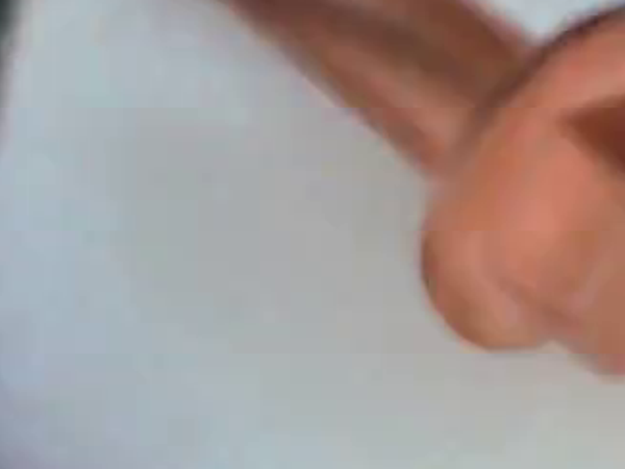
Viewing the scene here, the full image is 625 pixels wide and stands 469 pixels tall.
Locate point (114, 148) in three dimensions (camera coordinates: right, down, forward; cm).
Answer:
(-2.7, -1.2, 12.1)

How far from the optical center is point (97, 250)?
123 mm

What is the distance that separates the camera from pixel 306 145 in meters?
0.12

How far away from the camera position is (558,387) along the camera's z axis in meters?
0.13

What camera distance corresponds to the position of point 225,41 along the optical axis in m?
0.12

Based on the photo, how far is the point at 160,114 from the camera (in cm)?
12.1

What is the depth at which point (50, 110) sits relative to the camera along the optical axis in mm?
120

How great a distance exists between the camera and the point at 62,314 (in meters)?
0.12

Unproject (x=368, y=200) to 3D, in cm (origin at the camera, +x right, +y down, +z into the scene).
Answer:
(0.8, -0.5, 12.6)

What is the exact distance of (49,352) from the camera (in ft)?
0.41

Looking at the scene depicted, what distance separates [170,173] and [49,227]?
18 mm

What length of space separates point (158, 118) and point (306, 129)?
0.02 meters

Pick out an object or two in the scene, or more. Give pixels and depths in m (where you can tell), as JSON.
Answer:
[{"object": "white sheet", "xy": [316, 468], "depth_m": 0.132}, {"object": "copper bolt", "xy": [583, 198]}]

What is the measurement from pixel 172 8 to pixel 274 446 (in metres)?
0.07

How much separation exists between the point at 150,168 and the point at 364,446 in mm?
53
